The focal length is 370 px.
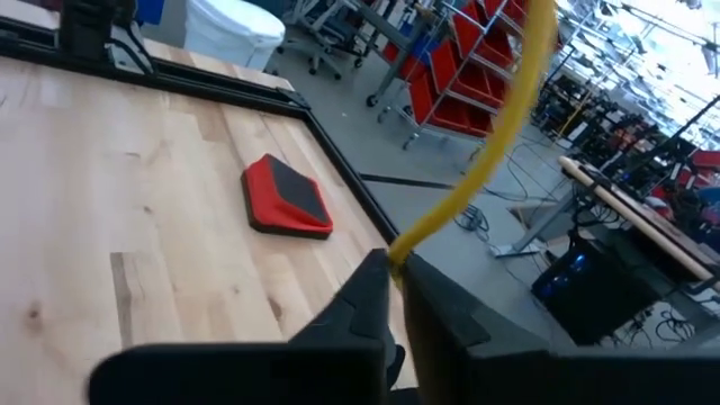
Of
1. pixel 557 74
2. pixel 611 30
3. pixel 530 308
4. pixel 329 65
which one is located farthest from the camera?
pixel 557 74

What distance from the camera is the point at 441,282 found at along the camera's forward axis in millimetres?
83

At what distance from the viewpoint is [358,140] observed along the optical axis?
2.89 metres

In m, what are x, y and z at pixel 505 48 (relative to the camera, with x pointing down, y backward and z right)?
(-1.335, -3.108, 1.233)

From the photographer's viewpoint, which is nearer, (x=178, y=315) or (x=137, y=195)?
(x=178, y=315)

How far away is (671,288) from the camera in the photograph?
1992 mm

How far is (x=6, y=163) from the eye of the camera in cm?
34.5

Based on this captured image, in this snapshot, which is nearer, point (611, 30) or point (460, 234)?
point (460, 234)

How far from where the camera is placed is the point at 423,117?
3.19 meters

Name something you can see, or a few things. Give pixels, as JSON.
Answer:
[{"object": "yellow cord", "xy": [495, 146]}]

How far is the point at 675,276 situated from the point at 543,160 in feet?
11.40

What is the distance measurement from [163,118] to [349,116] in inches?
107.77

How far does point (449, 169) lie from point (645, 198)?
1.50m

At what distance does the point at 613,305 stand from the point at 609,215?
572 mm

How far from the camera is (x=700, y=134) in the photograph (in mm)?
2730

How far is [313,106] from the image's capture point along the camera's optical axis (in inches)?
116.20

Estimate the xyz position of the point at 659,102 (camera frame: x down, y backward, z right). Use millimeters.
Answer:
(-1180, -4186, 3456)

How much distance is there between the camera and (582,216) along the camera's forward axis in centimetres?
245.9
